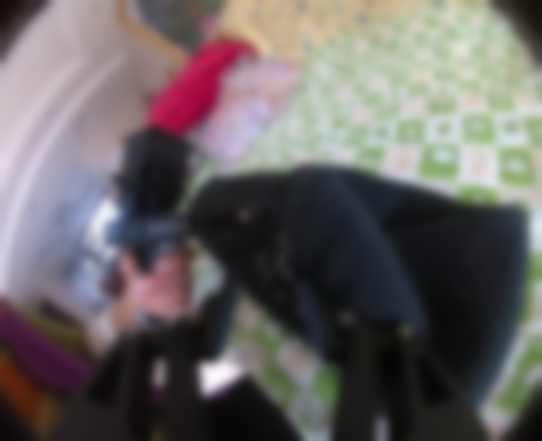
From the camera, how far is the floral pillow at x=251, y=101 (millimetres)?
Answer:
550mm
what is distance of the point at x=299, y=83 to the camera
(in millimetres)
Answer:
517mm
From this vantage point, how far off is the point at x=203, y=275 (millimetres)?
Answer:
322mm
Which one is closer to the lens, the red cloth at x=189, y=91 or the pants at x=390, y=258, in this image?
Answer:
the pants
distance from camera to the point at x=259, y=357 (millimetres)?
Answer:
158mm
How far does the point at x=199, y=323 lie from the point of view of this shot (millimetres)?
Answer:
73mm
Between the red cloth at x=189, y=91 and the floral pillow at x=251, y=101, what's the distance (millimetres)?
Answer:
218mm
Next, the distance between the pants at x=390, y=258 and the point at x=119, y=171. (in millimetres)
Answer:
2902mm
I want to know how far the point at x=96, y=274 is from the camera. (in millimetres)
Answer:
3054mm
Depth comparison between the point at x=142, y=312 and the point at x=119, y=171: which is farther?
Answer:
the point at x=119, y=171
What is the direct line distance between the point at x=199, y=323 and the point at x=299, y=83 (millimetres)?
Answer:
647mm
